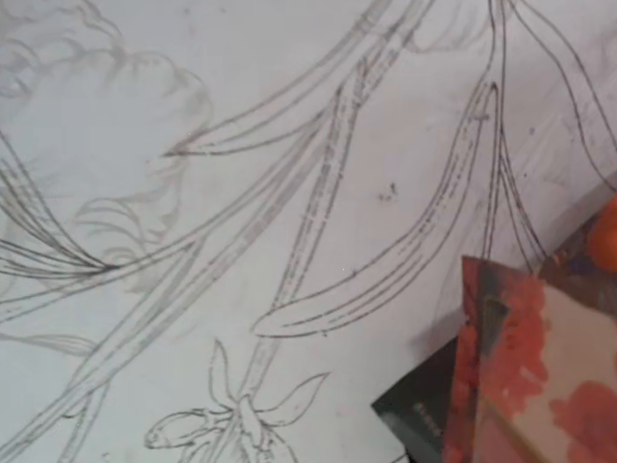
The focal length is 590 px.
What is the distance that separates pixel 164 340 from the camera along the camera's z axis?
0.522 feet

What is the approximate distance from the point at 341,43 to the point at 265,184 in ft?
0.117

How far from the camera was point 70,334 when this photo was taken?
16.7cm

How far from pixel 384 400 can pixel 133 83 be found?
0.095m

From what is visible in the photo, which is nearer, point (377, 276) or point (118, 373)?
point (377, 276)

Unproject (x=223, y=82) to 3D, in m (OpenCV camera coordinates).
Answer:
(-0.018, -0.032, 0.159)

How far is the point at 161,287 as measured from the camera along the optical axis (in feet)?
0.526

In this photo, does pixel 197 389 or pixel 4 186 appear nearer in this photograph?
pixel 197 389

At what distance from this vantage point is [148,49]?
0.544 feet

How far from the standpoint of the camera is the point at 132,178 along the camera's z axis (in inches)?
6.50

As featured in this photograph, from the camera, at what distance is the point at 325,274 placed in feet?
0.481

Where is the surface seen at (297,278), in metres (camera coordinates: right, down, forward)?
(-0.002, 0.011, 0.149)

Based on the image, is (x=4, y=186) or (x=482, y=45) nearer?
(x=482, y=45)

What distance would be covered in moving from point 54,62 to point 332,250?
0.262 feet

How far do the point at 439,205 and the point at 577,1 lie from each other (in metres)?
0.054

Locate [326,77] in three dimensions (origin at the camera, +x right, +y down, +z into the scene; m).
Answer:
(0.006, -0.033, 0.150)

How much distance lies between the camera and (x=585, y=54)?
12.9 cm

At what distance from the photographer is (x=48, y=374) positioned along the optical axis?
0.169 m

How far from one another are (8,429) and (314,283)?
0.275 ft

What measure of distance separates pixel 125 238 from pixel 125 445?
0.154ft

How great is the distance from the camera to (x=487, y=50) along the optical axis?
5.41 inches
